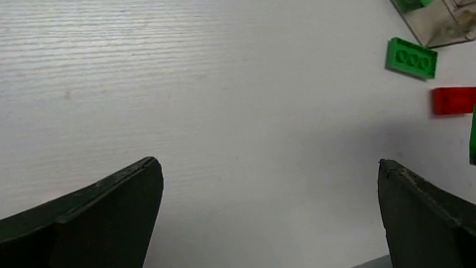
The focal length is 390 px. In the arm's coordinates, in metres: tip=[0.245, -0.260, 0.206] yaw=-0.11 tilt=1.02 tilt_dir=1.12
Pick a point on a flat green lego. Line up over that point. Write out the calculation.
Flat green lego: pixel (411, 58)
Spot straight below the gripper: (164, 153)
Error right in the picture ~ 0.257 m
Error up in the picture ~ 0.102 m
Picture right, in the arm's axes = (cos(yaw), sin(yaw)) = (cos(-0.11), sin(-0.11)) = (0.994, -0.110)
Picture up, in the arm's axes = (-sin(yaw), cos(yaw)) = (0.110, 0.994)
Move = error right * picture right + error up * picture up = 0.257 * (0.994, -0.110) + 0.102 * (0.110, 0.994) = (0.267, 0.073) m
New position = tip + move = (0.245, -0.260) + (0.267, 0.073) = (0.512, -0.187) m
Length of the move = sqrt(0.267**2 + 0.073**2) = 0.277 m
Already lined up (within 0.02 m)? 0.277 >= 0.02, so no
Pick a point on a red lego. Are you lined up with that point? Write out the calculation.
Red lego: pixel (455, 98)
Spot straight below the gripper: (164, 153)
Error right in the picture ~ 0.318 m
Error up in the picture ~ 0.059 m
Picture right, in the arm's axes = (cos(yaw), sin(yaw)) = (cos(-0.11), sin(-0.11)) = (0.994, -0.110)
Picture up, in the arm's axes = (-sin(yaw), cos(yaw)) = (0.110, 0.994)
Move = error right * picture right + error up * picture up = 0.318 * (0.994, -0.110) + 0.059 * (0.110, 0.994) = (0.323, 0.024) m
New position = tip + move = (0.245, -0.260) + (0.323, 0.024) = (0.568, -0.236) m
Length of the move = sqrt(0.323**2 + 0.024**2) = 0.324 m
Lined up (within 0.02 m)? 0.324 >= 0.02, so no
